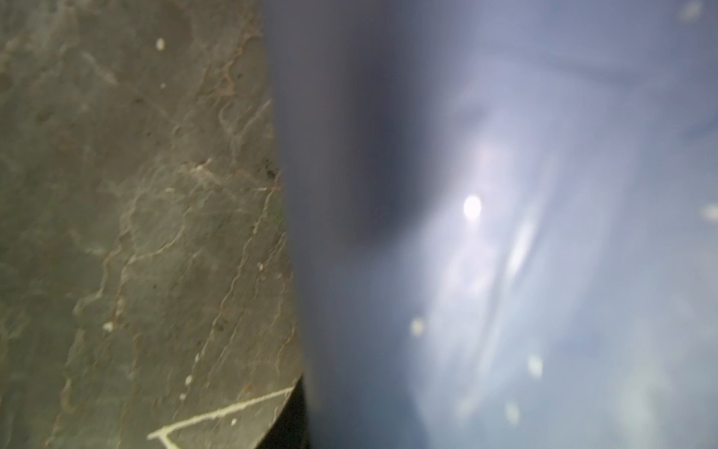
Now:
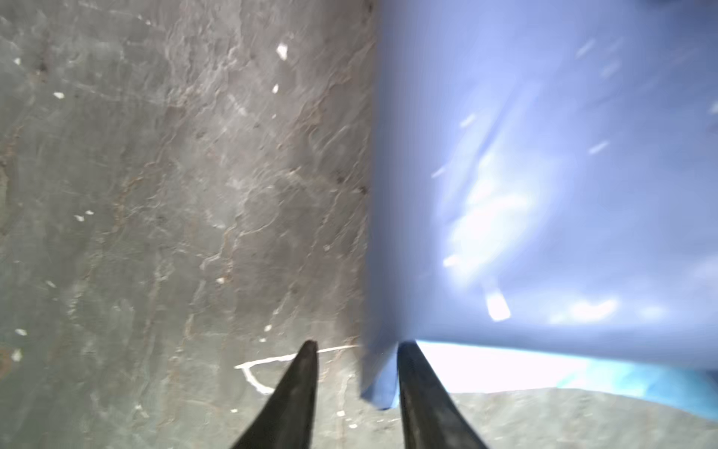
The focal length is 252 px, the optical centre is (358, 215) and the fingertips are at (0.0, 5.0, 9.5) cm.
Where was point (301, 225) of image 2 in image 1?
[221, 240]
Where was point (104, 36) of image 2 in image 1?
out of view
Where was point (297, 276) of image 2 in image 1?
[222, 308]
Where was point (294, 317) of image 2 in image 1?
[224, 361]
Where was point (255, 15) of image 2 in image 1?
out of view
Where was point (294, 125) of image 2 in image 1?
[195, 98]
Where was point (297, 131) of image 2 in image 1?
[201, 108]
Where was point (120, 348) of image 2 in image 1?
out of view
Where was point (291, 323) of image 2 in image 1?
[220, 369]
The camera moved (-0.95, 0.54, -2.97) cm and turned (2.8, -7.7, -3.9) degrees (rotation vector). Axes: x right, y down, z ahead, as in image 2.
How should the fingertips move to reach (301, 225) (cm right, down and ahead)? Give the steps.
Match in image 1: (221, 240)
Lens distortion: small
Without the rotation = (221, 240) rotated by (-2.8, 7.7, 3.9) degrees = (260, 243)
Shift in x = 260 - 301 = -41 px
Pixels from centre = 260 - 358 = -98 px
Depth = (focal length · move right - pixels from centre · move ahead) / shift = (252 · (-0.95) - (-98) · (-2.97)) / (-41) = (-239.4 - 291.06) / (-41) = -530.46 / (-41) = 12.9 cm
Right of the camera = (x - centre x) · depth / focal length = (301 - 358) · 12.9 / 252 = -2.9 cm
Down from the camera = (y - centre y) · depth / focal length = (225 - 215) · 12.9 / 252 = 0.5 cm
Offset = (right, down, depth) - fingertips = (-2.9, 0.5, 12.9) - (0.0, 5.0, 9.5) = (-2.9, -4.5, 3.4) cm
Would the fingertips close on that exact spot? no
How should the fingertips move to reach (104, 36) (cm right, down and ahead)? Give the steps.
Match in image 1: out of view, so can't triangulate
Estimated depth ≈ 12.3 cm
Right of the camera ≈ -12.5 cm
Down from the camera ≈ -8.2 cm
Offset = (right, down, depth) - fingertips = (-12.5, -8.2, 12.3) - (0.0, 5.0, 9.5) = (-12.5, -13.2, 2.8) cm
Would the fingertips close on that exact spot? no
